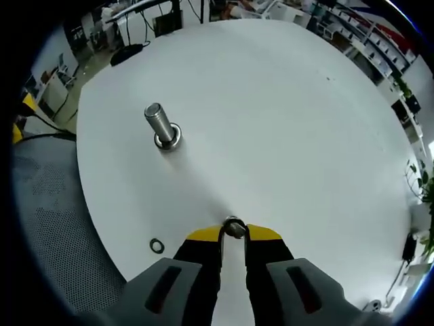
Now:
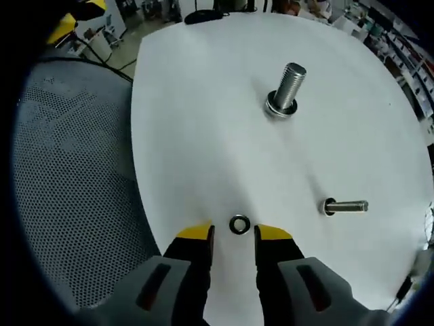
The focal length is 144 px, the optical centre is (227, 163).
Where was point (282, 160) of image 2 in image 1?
[177, 187]
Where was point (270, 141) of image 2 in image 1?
[165, 173]
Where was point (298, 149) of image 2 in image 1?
[191, 172]
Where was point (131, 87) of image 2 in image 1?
[76, 147]
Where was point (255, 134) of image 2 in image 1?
[153, 170]
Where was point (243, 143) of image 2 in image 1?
[145, 181]
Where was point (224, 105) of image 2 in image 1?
[131, 151]
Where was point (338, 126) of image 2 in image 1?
[242, 130]
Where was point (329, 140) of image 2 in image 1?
[228, 150]
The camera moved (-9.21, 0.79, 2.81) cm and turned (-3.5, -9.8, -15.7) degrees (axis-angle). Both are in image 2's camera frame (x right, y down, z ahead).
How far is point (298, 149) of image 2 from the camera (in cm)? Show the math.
In image 1: (191, 172)
Lens distortion: too large to triangulate
Depth by eye: about 14.4 cm
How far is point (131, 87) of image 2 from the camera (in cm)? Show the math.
In image 1: (76, 147)
Lens distortion: too large to triangulate
Depth by eye: about 18.6 cm
